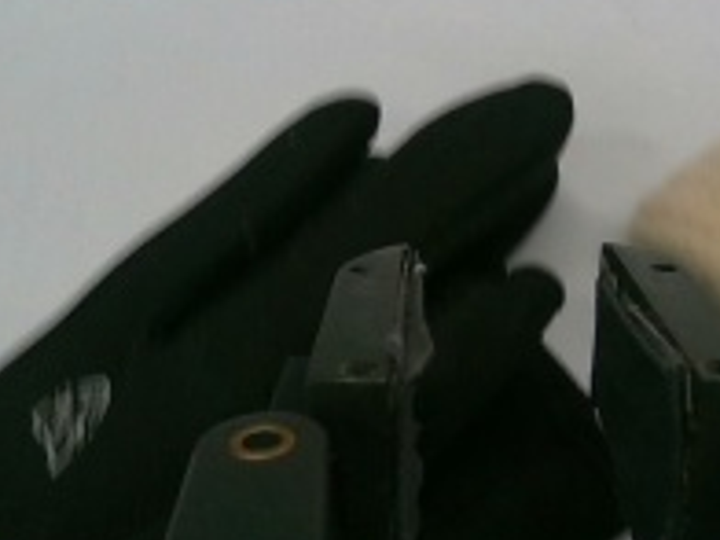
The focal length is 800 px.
The picture puts point (523, 192) at a depth of 17 centimeters.
The scene depth at point (486, 431) is 14 centimeters.
In this image, the depth of point (563, 97) is roughly 18 centimeters.
Point (523, 192) and point (563, 97) are 3 centimeters apart.
